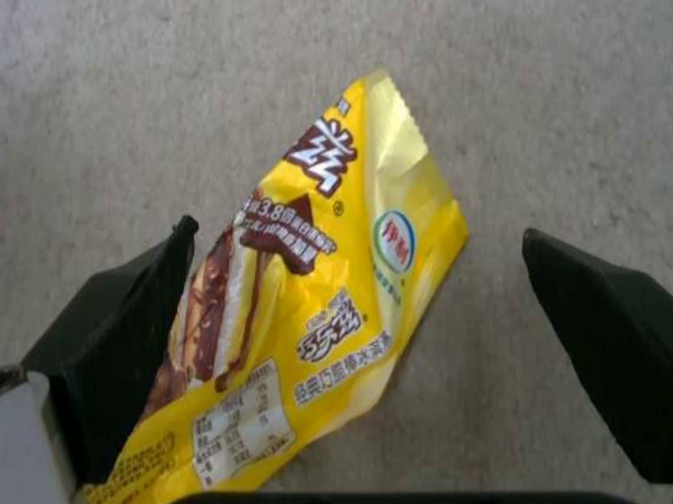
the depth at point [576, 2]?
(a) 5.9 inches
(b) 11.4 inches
a
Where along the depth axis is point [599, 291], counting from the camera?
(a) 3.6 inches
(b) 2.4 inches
a
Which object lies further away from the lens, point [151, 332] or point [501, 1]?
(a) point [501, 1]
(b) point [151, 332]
a
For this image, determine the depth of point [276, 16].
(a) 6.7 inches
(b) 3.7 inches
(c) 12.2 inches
a
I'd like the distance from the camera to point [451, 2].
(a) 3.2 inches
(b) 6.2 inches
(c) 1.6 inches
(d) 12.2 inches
b
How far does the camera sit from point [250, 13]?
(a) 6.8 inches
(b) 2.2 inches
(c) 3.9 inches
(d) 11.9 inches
a
